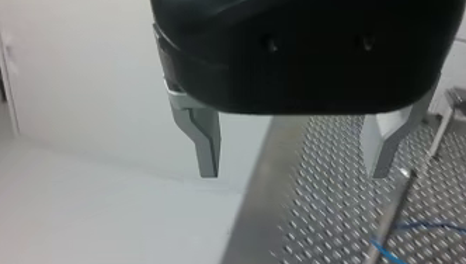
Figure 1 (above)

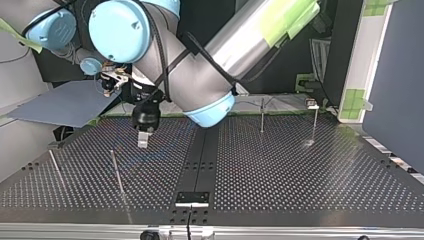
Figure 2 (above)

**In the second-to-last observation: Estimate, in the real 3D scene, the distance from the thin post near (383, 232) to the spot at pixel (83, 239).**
Approximately 116 cm.

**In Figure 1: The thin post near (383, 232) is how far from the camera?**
Somewhere near 33 cm.

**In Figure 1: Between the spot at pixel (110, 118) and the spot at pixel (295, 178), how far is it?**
About 112 cm.

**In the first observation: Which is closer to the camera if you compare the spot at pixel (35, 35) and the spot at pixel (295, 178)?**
Going with the spot at pixel (295, 178).

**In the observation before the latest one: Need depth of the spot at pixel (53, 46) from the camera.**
Close to 145 cm.

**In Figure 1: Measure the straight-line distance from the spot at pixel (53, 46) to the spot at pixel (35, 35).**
They're about 7 cm apart.

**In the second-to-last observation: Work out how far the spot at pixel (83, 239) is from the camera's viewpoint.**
131 cm, roughly.

